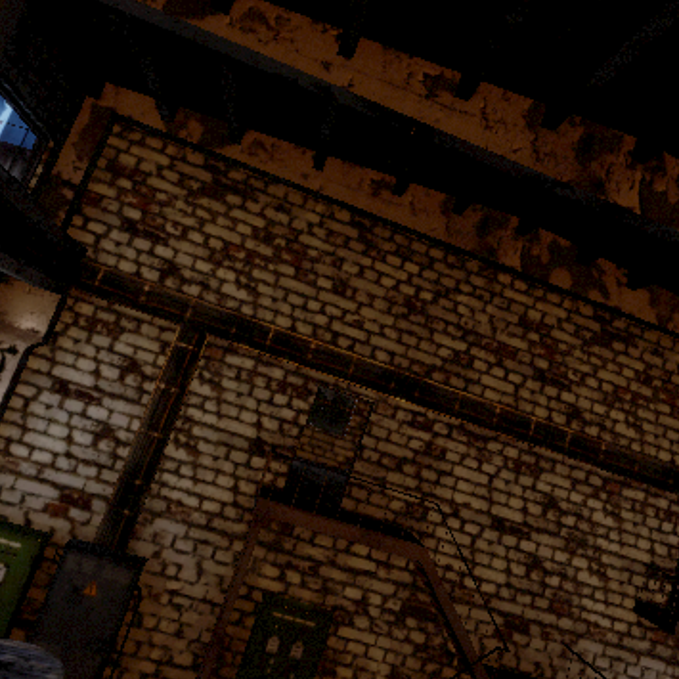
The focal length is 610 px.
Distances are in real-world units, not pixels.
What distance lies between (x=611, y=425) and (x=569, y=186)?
6804mm

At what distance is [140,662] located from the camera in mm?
11698

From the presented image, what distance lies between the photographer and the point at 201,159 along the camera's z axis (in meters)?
12.6

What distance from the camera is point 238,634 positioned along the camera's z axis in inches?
469

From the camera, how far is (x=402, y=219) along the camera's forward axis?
12.6 m

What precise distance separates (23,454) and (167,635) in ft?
13.9

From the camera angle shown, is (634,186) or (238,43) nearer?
(238,43)

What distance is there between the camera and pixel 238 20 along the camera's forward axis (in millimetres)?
8085

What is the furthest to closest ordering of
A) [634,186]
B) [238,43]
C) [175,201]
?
[175,201], [634,186], [238,43]

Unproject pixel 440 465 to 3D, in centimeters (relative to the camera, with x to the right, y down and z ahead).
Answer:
(214, 263, 1265)

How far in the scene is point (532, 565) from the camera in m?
12.7

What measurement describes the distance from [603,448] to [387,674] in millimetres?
6438

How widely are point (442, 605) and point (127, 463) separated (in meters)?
6.34

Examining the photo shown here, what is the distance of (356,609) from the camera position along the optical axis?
40.1 feet

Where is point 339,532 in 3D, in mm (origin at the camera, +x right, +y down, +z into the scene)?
(43, 3388, 10891)

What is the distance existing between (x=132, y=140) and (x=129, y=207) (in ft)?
4.49

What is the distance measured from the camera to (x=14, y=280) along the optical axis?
11636mm

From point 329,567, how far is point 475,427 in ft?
13.3

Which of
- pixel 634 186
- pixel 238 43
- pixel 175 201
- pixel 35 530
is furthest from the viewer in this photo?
pixel 175 201

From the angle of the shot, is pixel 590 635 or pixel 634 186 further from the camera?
pixel 590 635

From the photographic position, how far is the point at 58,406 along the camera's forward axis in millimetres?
11911

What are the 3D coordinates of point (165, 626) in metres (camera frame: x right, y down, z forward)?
(-3.14, 5.27, 11.80)

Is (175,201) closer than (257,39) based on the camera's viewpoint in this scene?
No
